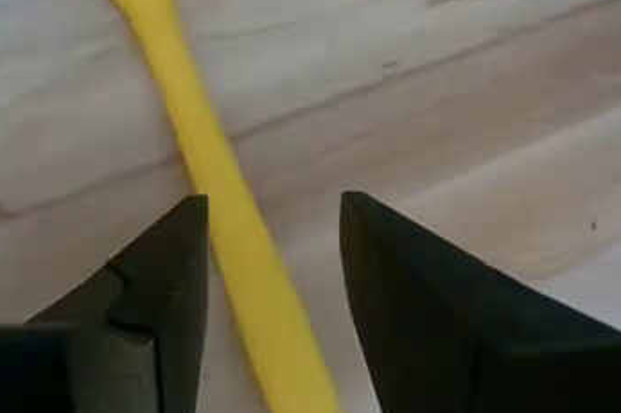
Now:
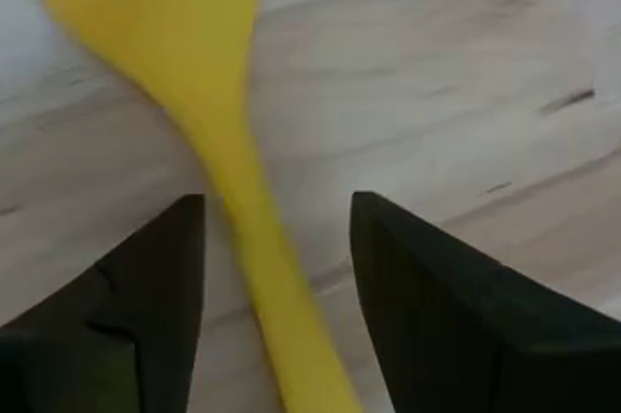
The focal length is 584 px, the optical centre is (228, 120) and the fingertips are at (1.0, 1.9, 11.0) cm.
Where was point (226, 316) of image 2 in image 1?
[152, 165]
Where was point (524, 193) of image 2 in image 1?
[412, 72]
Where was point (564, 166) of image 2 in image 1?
[447, 50]
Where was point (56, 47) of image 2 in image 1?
out of view
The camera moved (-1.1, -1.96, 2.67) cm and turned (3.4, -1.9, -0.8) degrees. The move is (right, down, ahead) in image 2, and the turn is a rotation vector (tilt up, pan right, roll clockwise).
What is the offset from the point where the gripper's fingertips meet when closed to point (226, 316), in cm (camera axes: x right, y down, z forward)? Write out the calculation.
Match in image 1: (152, 165)
Lens distortion: small
Corrected for the turn = (152, 165) rotated by (-3.4, 1.9, 0.8) degrees = (170, 199)
Disparity in y = 199 - 316 = -117 px
Pixels from centre = 199 - 120 = 79 px
Depth = (focal length * move down - pixels from centre * move ahead) / disparity = (584 * (-1.96) - 79 * 2.67) / (-117) = (-1144.64 - 210.93) / (-117) = -1355.57 / (-117) = 11.6 cm
Right of the camera = (x - centre x) * depth / focal length = (226 - 228) * 11.6 / 584 = 0.0 cm
Down from the camera = (y - centre y) * depth / focal length = (316 - 120) * 11.6 / 584 = 3.9 cm
Offset = (right, down, depth) - fingertips = (0.0, 3.9, 11.6) - (1.0, 1.9, 11.0) = (-1.0, 2.0, 0.6) cm
If I closed now, would that point be between the fingertips? no
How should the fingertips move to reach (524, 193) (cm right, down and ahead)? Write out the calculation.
Match in image 1: (412, 72)
Lens distortion: small
Corrected for the turn = (412, 72) rotated by (-3.4, 1.9, 0.8) degrees = (433, 109)
Disparity in x = 433 - 524 = -91 px
Pixels from centre = 433 - 228 = 205 px
Depth = (focal length * move right - pixels from centre * move ahead) / disparity = (584 * (-1.1) - 205 * 2.67) / (-91) = (-642.4 - 547.35) / (-91) = -1189.75 / (-91) = 13.1 cm
Right of the camera = (x - centre x) * depth / focal length = (524 - 228) * 13.1 / 584 = 6.6 cm
Down from the camera = (y - centre y) * depth / focal length = (193 - 120) * 13.1 / 584 = 1.6 cm
Offset = (right, down, depth) - fingertips = (6.6, 1.6, 13.1) - (1.0, 1.9, 11.0) = (5.6, -0.3, 2.1) cm
If I closed now, would that point be between the fingertips? no
